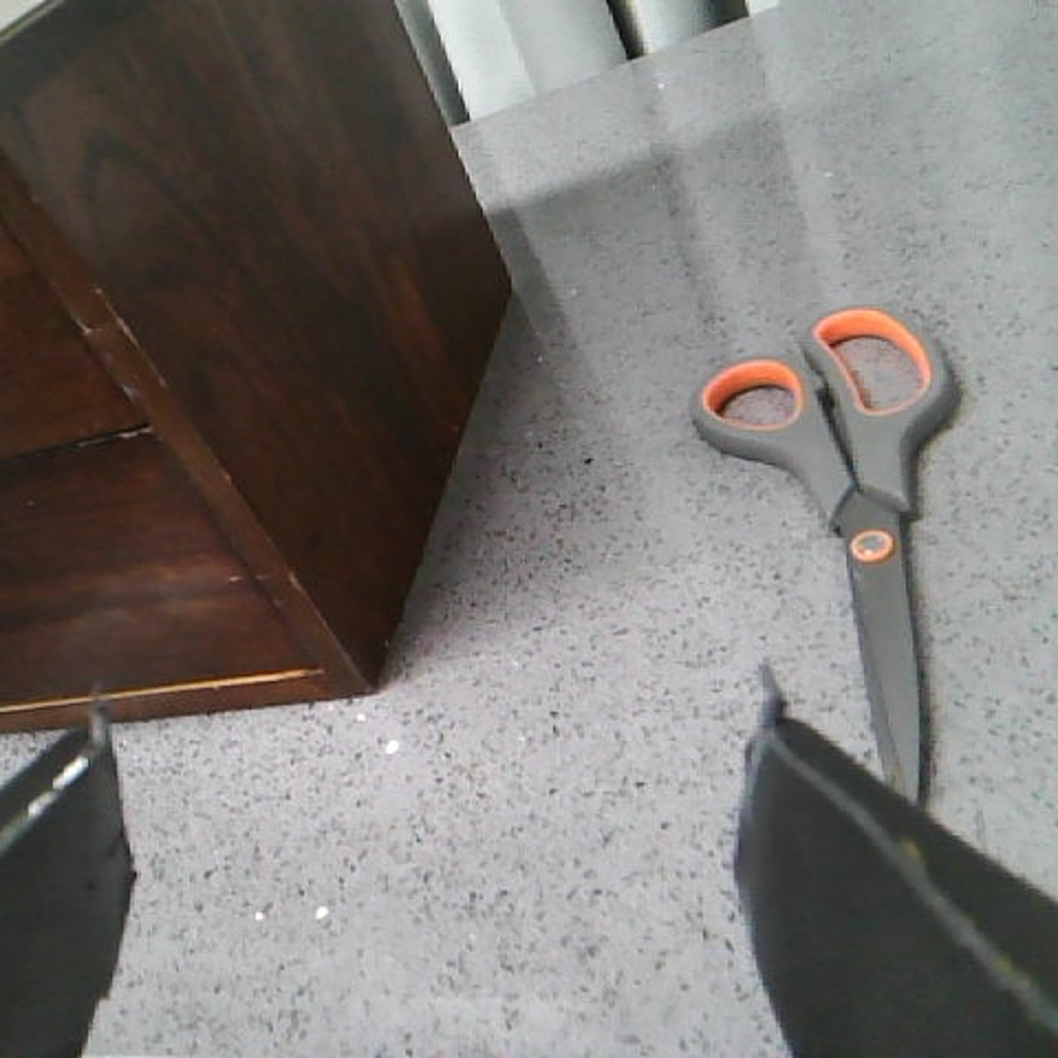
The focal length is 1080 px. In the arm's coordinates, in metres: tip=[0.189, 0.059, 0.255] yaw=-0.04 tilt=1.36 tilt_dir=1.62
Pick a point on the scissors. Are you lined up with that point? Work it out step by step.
Scissors: at (851, 450)
Spot straight below the gripper: below the image
Gap right in the image ≈ 0.085 m
Gap up in the image ≈ 0.200 m
Image right, in the arm's axes = (cos(yaw), sin(yaw)) = (cos(-0.04), sin(-0.04)) = (0.999, -0.040)
Image up, in the arm's axes = (-sin(yaw), cos(yaw)) = (0.040, 0.999)
Move = gap right × image right + gap up × image up = 0.085 × (0.999, -0.040) + 0.200 × (0.040, 0.999) = (0.093, 0.196) m
New position = tip + move = (0.189, 0.059) + (0.093, 0.196) = (0.282, 0.255) m
Length of the move = √(0.093² + 0.196²) = 0.217 m
Lined up (within 0.02 m)? 0.217 ≥ 0.02, so no
